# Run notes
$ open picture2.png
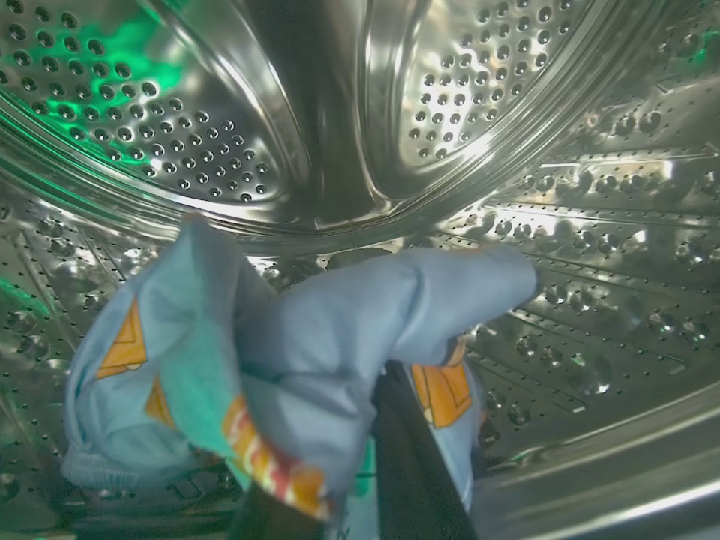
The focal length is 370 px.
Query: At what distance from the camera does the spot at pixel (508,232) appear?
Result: 297 millimeters.
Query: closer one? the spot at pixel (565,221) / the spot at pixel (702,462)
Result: The spot at pixel (702,462).
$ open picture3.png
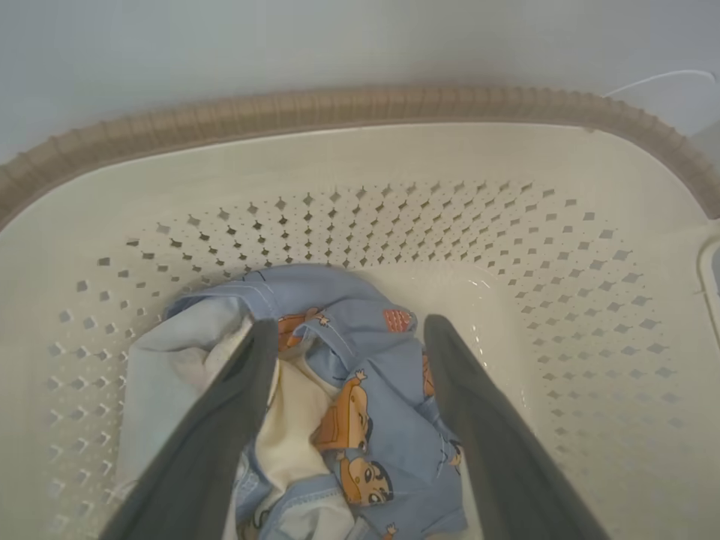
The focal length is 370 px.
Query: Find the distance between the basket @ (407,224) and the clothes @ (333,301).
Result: 63 millimeters.
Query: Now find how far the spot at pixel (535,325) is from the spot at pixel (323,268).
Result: 139 millimeters.
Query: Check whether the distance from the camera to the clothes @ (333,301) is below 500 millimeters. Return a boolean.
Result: True
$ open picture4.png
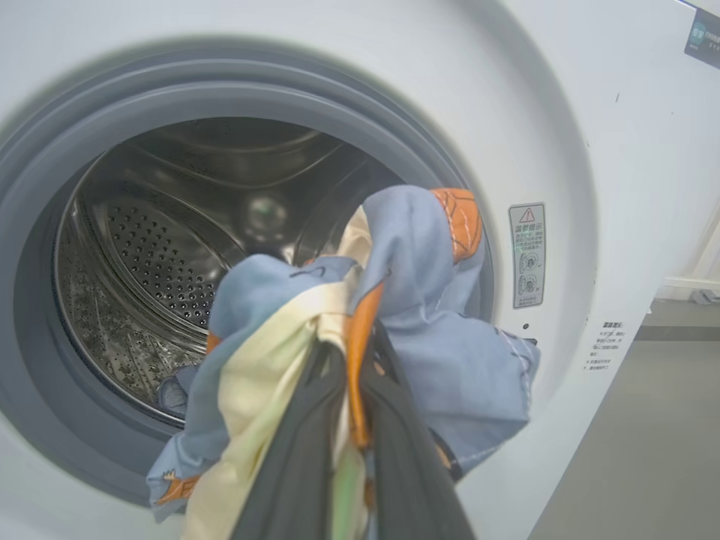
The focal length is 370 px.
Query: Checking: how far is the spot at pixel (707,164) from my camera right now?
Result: 231 millimeters.
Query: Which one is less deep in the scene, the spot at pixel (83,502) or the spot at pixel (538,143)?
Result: The spot at pixel (538,143).
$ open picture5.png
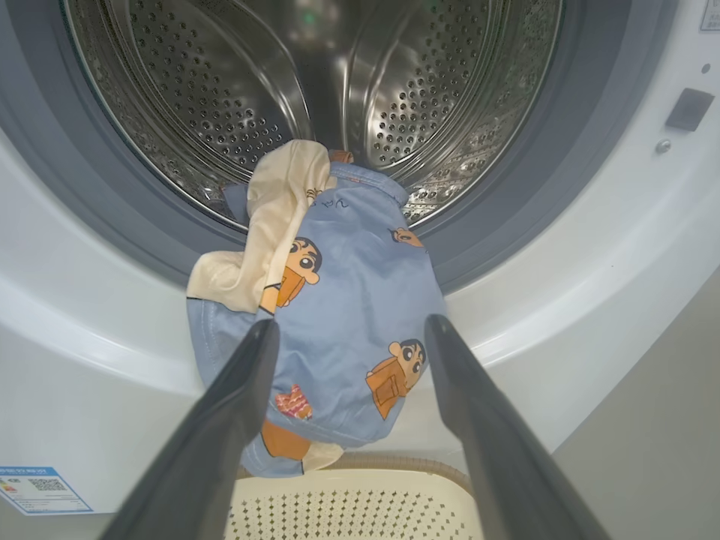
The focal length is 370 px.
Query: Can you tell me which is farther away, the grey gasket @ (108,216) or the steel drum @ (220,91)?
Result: The steel drum.
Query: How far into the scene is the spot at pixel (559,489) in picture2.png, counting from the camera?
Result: 134 millimeters.
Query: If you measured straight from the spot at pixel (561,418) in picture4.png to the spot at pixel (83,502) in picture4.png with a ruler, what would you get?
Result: 387 millimeters.
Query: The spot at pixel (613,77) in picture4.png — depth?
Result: 197 millimeters.
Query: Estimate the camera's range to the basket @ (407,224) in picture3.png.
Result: 196 millimeters.
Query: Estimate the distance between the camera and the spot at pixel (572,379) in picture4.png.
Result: 306 millimeters.
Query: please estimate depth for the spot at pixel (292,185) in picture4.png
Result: 517 millimeters.
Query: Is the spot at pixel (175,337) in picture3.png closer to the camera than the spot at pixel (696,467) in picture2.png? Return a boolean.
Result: False
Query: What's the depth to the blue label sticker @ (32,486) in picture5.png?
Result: 313 millimeters.
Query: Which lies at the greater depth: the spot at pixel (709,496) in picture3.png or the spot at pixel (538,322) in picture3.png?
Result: The spot at pixel (538,322) in picture3.png.
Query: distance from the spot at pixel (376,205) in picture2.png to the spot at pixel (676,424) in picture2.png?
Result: 250 millimeters.
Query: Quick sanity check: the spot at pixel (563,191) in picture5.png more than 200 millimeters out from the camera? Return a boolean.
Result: True
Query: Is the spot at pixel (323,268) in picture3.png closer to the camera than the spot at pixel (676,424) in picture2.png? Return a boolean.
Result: False
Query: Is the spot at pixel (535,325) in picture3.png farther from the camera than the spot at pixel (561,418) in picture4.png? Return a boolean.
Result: False
